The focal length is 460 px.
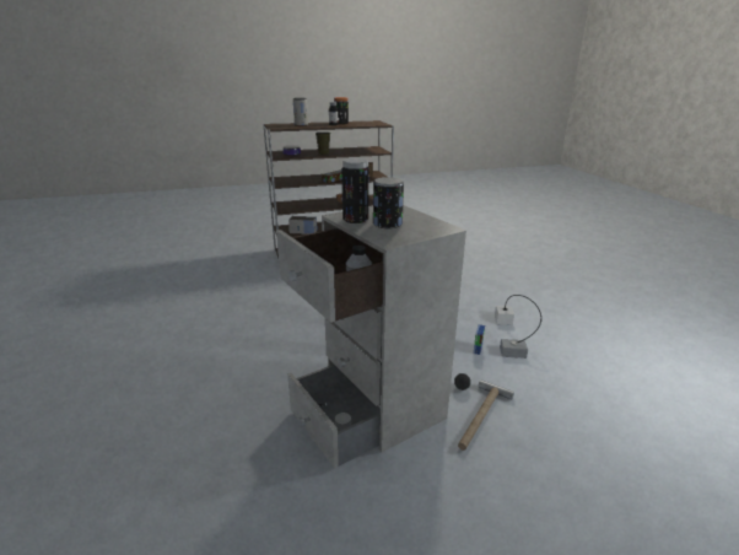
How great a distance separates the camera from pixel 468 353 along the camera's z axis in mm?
1662

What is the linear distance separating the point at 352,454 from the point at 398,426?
0.141 m

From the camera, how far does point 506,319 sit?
1826 millimetres

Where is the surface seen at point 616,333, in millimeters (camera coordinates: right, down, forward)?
(965, 218, 1786)

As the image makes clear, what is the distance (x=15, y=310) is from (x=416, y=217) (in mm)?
1782

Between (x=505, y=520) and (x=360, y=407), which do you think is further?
(x=360, y=407)

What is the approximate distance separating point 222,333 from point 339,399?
2.016ft

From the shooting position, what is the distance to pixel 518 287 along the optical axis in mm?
2138

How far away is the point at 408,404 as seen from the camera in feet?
4.030

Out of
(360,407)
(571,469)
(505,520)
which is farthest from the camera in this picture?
(360,407)

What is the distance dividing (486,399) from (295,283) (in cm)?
70.6

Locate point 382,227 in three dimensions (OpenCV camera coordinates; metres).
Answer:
(0.032, -0.121, 1.114)

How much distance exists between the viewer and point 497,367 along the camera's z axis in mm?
1584

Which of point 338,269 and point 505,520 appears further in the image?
point 338,269

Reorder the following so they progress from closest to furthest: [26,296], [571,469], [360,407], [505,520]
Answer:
1. [505,520]
2. [571,469]
3. [360,407]
4. [26,296]

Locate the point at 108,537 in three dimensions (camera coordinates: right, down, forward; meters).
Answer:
(-0.576, 0.573, 1.021)

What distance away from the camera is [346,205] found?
1130 millimetres

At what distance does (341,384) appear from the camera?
1444 millimetres

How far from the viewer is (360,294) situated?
101.4 cm

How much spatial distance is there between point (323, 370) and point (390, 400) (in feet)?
0.911

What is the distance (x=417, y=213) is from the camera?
1.232m

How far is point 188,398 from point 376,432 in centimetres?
62.0
